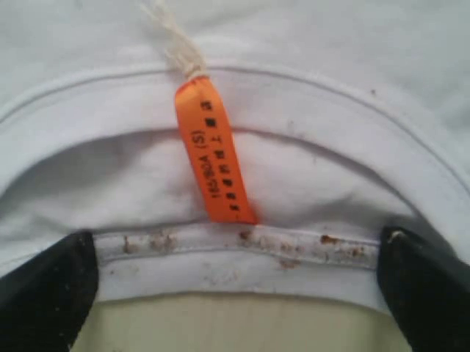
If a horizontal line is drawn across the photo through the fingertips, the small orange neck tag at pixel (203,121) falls above it.
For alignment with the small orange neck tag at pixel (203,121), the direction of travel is left.
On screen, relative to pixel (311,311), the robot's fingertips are higher.
